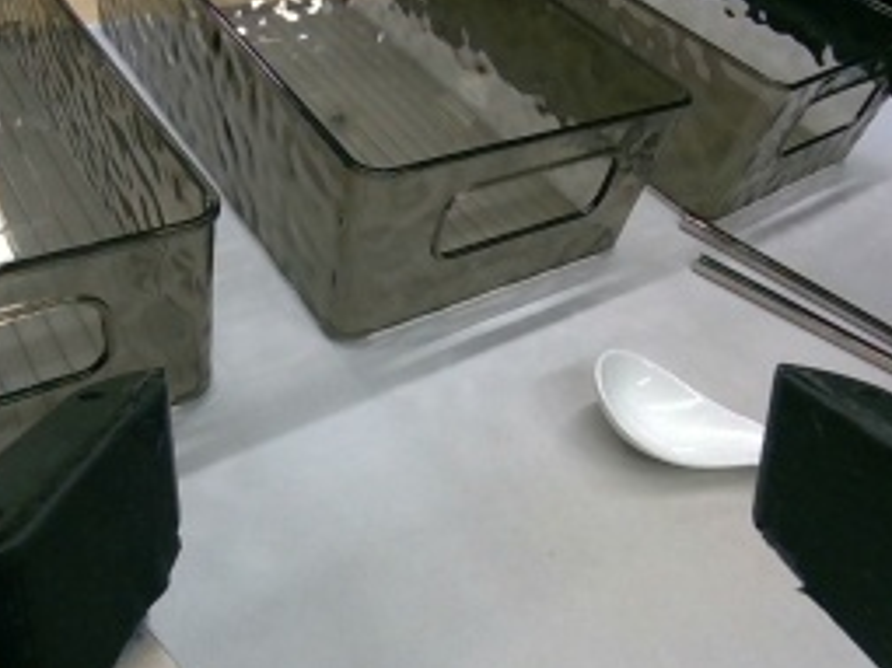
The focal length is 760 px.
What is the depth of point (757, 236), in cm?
37.5
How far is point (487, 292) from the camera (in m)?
0.307
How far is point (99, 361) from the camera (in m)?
0.212
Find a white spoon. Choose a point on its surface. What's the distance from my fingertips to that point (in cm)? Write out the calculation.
Where the fingertips would meet: pixel (473, 403), depth ≈ 11.4 cm
White spoon: pixel (673, 424), depth ≈ 26.5 cm
Forward = object depth - fingertip depth = 26.5 - 11.4 = 15.1 cm
Right of the fingertips ≈ 8.3 cm
Down from the fingertips ≈ 1.7 cm
Total distance = √(forward² + right² + down²) = √(15.1² + 8.3² + 1.7²) = 17.3 cm
